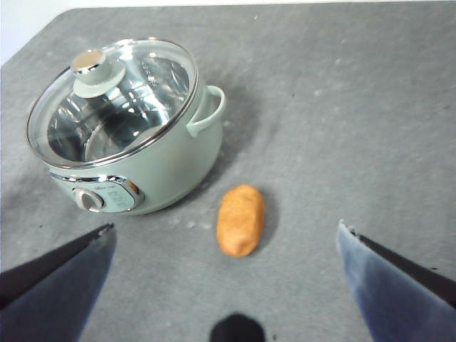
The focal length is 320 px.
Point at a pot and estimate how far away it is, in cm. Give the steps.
Pixel: (153, 167)
Opposite edges: (60, 188), (197, 67)
Size in pixels = sqrt((197 - 60)^2 + (188 - 67)^2) = 183 px
Actual size ≈ 23.4 cm
Distance = focal length * actual size / size in pixels = 320 * 23.4 / 183 = 40.9 cm
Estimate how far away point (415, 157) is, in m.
0.424
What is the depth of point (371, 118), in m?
0.476
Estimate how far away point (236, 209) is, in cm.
37.9
